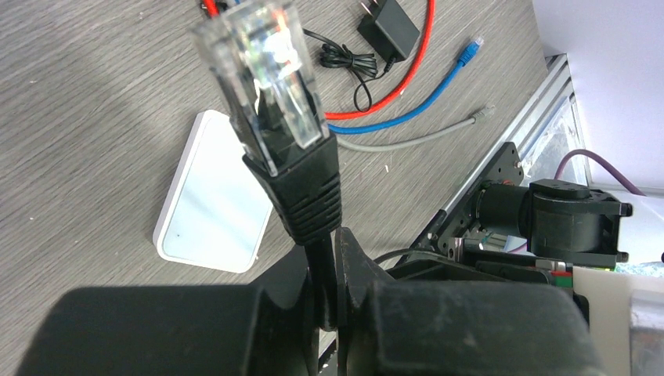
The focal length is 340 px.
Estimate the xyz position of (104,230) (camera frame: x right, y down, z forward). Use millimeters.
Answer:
(-147, 27, 216)

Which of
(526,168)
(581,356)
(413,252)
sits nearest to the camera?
(581,356)

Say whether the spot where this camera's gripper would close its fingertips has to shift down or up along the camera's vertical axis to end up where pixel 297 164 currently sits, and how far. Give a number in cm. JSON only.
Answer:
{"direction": "up", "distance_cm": 2.4}

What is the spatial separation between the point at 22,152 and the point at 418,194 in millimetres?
338

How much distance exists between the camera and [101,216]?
0.214m

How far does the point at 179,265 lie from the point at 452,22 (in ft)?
1.234

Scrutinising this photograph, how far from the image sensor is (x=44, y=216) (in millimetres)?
198

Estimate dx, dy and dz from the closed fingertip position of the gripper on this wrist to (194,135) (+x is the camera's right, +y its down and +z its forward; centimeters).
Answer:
(-8.9, -5.4, 7.8)

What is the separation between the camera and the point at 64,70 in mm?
196

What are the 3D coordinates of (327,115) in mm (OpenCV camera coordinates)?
(-4, -64, 298)

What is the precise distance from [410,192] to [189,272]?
0.238 m

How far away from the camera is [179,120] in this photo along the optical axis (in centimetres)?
23.4

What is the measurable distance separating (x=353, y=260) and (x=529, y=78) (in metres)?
0.521

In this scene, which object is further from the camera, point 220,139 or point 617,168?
point 617,168

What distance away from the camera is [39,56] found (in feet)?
0.620

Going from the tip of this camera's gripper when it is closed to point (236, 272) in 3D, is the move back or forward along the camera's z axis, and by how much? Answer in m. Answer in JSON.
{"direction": "forward", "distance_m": 0.099}

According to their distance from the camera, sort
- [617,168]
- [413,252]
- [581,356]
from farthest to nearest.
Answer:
1. [617,168]
2. [413,252]
3. [581,356]

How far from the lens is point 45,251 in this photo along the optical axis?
200 mm

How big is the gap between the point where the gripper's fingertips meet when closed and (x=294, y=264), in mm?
54

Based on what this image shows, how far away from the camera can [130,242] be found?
0.226m

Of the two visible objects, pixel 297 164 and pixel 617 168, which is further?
pixel 617 168

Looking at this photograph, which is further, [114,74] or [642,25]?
[642,25]

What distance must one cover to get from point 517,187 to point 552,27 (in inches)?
11.84

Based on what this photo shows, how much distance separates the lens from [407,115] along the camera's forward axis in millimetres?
354

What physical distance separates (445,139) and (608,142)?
1.331 ft

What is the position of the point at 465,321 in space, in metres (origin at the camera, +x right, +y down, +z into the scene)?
(0.013, 0.013, 0.032)

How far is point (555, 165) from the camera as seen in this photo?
0.567 meters
